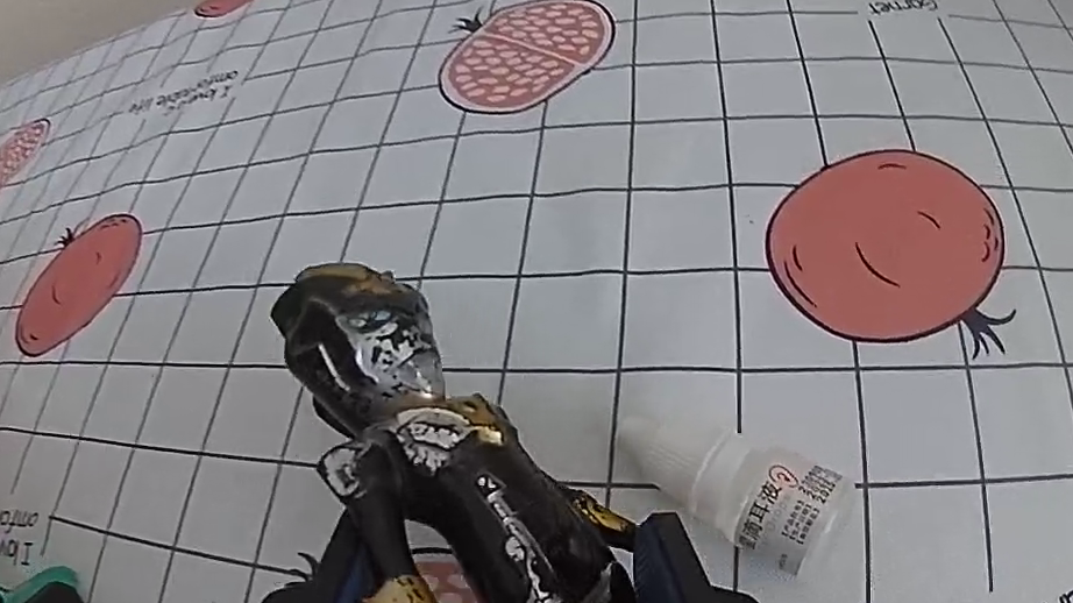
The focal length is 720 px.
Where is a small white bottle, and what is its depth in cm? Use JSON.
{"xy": [764, 499], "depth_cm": 12.6}
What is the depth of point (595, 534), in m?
0.11
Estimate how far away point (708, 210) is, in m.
0.19
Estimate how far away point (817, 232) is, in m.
0.18
